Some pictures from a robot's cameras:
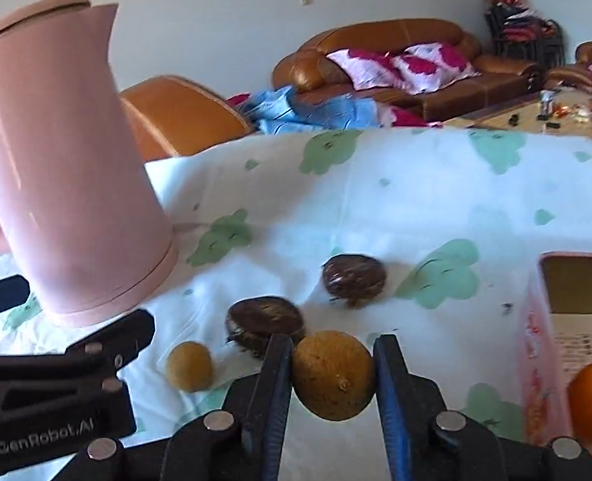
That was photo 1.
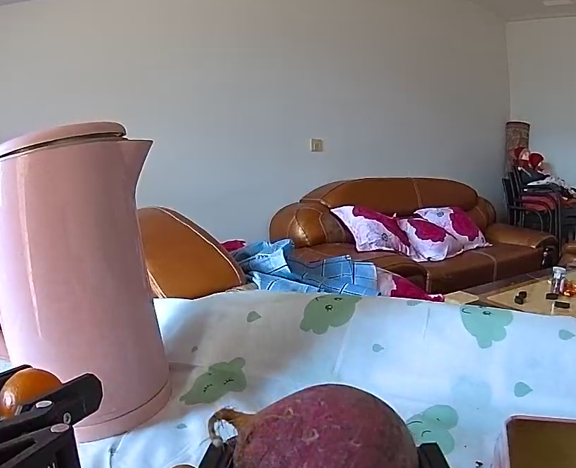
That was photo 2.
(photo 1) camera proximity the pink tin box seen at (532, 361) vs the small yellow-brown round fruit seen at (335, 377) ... small yellow-brown round fruit
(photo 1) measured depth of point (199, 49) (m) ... 2.232
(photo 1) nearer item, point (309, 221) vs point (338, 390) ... point (338, 390)
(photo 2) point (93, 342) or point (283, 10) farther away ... point (283, 10)
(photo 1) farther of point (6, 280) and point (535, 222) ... point (535, 222)
